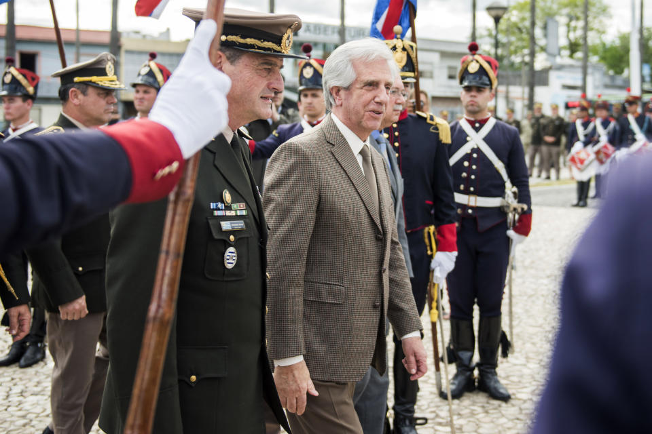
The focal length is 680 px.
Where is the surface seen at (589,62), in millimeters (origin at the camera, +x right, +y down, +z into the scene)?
(28508, -16811, 74125)

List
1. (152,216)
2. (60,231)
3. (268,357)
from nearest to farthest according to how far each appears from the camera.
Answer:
(60,231)
(152,216)
(268,357)

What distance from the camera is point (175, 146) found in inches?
48.6

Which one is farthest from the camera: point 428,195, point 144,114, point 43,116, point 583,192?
point 43,116

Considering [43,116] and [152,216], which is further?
[43,116]

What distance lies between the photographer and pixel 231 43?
8.13 ft

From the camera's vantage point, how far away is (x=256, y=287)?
2.25 meters

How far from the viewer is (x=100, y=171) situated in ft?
3.59

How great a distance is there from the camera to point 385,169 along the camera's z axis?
3.10 metres

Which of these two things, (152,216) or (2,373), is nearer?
(152,216)

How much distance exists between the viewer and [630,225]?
2.16ft

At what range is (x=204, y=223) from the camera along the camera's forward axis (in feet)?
6.82

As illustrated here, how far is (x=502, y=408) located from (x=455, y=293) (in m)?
0.89

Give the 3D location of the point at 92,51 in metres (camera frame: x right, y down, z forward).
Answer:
(-14.57, -10.33, 42.75)

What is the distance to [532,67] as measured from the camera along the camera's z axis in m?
25.9

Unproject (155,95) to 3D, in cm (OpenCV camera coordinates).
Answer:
(-168, -120, 673)

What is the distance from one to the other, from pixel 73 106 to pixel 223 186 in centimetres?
241

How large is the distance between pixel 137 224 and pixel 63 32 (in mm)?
46084

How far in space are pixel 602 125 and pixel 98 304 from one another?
14470 mm

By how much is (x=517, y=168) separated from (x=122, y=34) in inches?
1759

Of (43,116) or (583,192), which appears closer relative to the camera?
(583,192)

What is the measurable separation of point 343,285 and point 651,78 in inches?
2861

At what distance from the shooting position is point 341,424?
2605 mm
